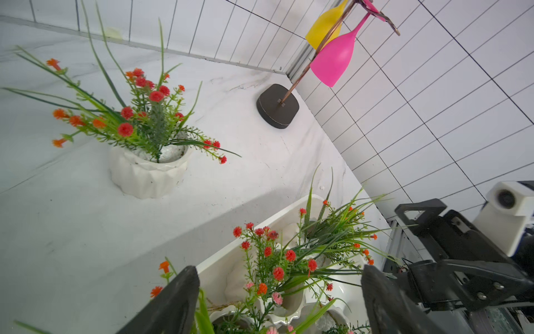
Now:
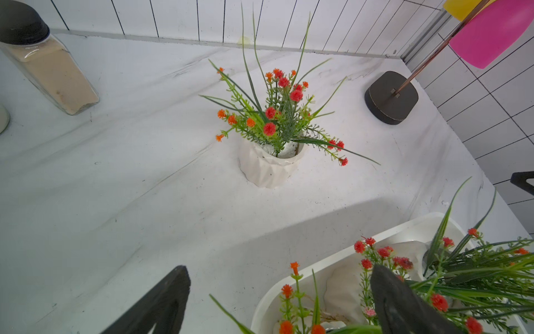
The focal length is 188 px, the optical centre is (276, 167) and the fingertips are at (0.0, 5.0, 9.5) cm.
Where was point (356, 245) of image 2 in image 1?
[234, 231]
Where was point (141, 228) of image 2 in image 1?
out of view
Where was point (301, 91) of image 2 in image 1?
[166, 93]
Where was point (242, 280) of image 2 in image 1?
[124, 308]
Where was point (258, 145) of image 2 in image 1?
[129, 151]
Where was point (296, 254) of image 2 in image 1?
[192, 260]
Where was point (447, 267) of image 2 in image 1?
[315, 233]
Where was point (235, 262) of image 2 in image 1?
[111, 289]
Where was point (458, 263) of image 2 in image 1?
[322, 228]
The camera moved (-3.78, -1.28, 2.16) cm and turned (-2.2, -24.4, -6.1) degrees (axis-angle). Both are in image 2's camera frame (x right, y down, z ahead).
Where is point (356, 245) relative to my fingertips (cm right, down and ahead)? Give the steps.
In image 1: (234, 231)
Lens distortion: small
Without the rotation = (234, 231) rotated by (2.2, 24.4, 6.1) degrees = (309, 222)
Parallax in x = 309 − 356 = -47 px
Pixels from centre = 309 − 276 = 33 px
Depth = (focal length × move right − pixels from centre × move ahead) / parallax = (188 × (-3.78) − 33 × 2.16) / (-47) = (-710.64 − 71.28) / (-47) = -781.92 / (-47) = 16.6 cm
Right of the camera ≈ 7.1 cm
Down from the camera ≈ 6.5 cm
Offset = (right, down, depth) − fingertips = (7.1, 6.5, 16.6) − (0.0, 5.0, 9.5) = (7.1, 1.5, 7.1) cm
Between the fingers? no
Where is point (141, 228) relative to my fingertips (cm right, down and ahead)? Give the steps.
In image 1: out of view, so can't triangulate
Depth ≈ 22.2 cm
Right of the camera ≈ -16.0 cm
Down from the camera ≈ 6.8 cm
Offset = (right, down, depth) − fingertips = (-16.0, 6.8, 22.2) − (0.0, 5.0, 9.5) = (-16.0, 1.8, 12.7) cm
Between the fingers? no
